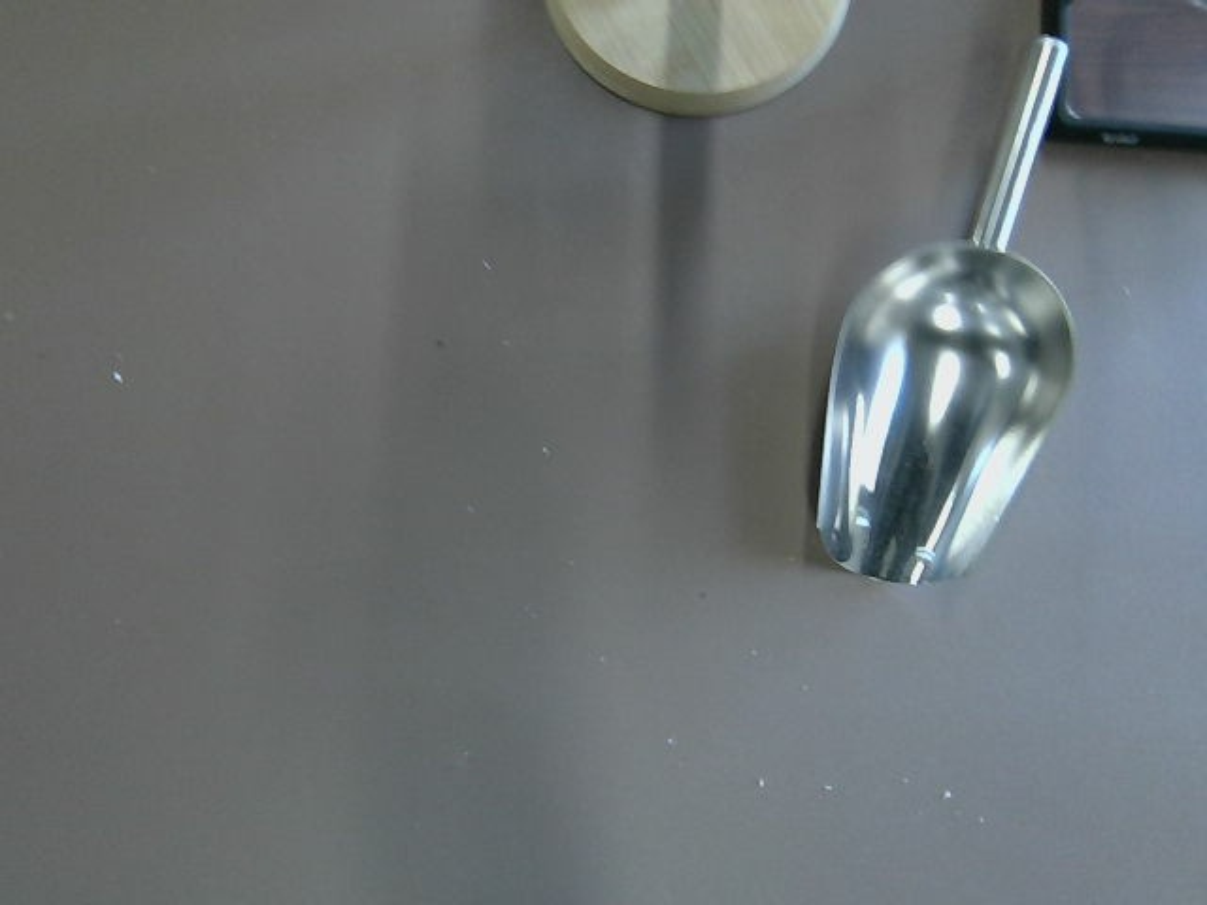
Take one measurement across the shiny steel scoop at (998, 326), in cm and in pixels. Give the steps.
Actual span ≈ 8.5 cm
Endpoints: (885, 272), (1072, 362)
Apparent span = √((1072 − 885)² + (362 − 272)²) = 208 px
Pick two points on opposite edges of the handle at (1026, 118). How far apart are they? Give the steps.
Actual span ≈ 9.4 cm
Endpoints: (987, 248), (1052, 37)
Apparent span = √((1052 − 987)² + (248 − 37)²) = 221 px
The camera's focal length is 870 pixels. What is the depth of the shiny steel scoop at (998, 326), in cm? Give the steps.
Depth = focal length × actual span / apparent span = 870 × 8.5 / 208 = 35.6 cm
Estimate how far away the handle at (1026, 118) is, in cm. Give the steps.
Depth = focal length × actual span / apparent span = 870 × 9.4 / 221 = 37.0 cm
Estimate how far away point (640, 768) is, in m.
0.379
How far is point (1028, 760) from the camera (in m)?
0.379
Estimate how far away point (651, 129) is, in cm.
41.9
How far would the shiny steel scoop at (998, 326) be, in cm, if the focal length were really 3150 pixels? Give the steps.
Depth = focal length × actual span / apparent span = 3150 × 8.5 / 208 = 128.7 cm
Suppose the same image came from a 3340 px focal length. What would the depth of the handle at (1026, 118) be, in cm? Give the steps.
Depth = focal length × actual span / apparent span = 3340 × 9.4 / 221 = 142.1 cm
